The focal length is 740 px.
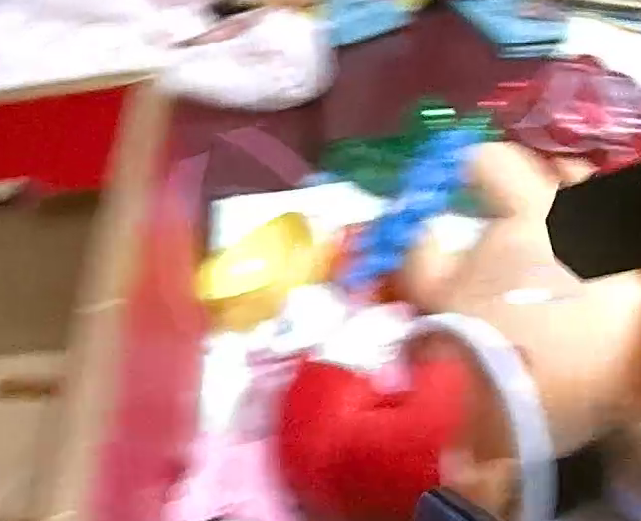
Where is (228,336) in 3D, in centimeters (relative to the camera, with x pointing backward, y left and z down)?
(-50.3, 6.3, 5.2)

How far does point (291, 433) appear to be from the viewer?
354mm

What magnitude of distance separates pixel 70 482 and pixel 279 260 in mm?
334

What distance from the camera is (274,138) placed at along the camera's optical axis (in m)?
0.805

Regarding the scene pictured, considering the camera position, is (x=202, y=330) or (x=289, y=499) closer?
(x=289, y=499)

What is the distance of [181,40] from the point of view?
90.2 centimetres

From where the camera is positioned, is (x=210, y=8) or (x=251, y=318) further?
(x=210, y=8)

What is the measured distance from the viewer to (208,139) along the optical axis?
798mm

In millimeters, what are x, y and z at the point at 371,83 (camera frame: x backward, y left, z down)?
(-877, -66, -213)

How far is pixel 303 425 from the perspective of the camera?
35.0 cm

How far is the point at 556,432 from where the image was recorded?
32.7 centimetres

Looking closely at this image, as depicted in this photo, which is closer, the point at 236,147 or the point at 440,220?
the point at 440,220

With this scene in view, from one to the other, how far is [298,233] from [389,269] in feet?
0.380

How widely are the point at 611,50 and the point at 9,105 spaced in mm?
664

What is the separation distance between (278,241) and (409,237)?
146mm

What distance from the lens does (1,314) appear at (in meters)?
0.488

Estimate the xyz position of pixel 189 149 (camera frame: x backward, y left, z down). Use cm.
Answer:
(-78.6, 14.0, -12.1)

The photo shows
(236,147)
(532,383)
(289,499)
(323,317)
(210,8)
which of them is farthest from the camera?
(210,8)

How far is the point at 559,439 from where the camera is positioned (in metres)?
0.329

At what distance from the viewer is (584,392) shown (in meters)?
0.317

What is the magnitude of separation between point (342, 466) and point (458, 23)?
74.1cm

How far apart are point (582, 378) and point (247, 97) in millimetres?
597

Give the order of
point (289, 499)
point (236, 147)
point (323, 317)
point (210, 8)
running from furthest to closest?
point (210, 8)
point (236, 147)
point (323, 317)
point (289, 499)
